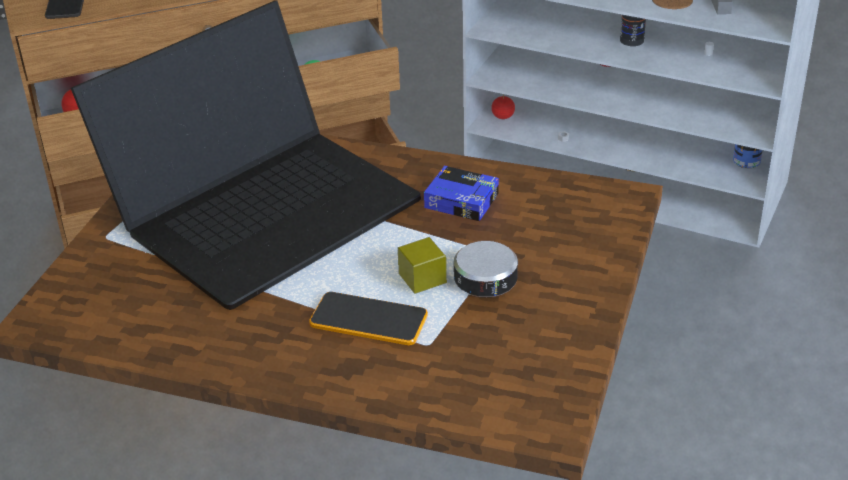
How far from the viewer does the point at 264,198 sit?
6.068ft

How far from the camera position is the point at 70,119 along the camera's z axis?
107.01 inches

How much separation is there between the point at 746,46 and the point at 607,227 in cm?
136.4

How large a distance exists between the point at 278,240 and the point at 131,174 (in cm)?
22.9

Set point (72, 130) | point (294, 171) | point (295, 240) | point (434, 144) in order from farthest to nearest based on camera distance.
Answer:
point (434, 144) > point (72, 130) > point (294, 171) > point (295, 240)

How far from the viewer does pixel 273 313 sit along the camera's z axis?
166.4 centimetres

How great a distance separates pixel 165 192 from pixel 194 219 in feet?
0.196

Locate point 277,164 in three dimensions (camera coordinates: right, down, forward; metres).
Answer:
(-0.221, -0.114, 1.919)

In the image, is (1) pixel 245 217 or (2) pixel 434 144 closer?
(1) pixel 245 217

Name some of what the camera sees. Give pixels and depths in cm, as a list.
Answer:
- box (461,193): 181.7 cm
- cube (422,265): 166.3 cm

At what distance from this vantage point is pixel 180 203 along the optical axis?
1.844 m

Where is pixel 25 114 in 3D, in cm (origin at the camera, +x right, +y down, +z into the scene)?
(-113.6, -35.8, 362.8)

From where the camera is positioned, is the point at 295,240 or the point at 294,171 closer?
the point at 295,240

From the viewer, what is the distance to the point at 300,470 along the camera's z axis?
2.524 metres

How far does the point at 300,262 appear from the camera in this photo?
1728 millimetres

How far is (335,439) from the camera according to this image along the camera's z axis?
8.493 ft

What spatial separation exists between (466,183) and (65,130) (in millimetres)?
1229

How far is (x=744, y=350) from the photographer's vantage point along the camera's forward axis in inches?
108.84
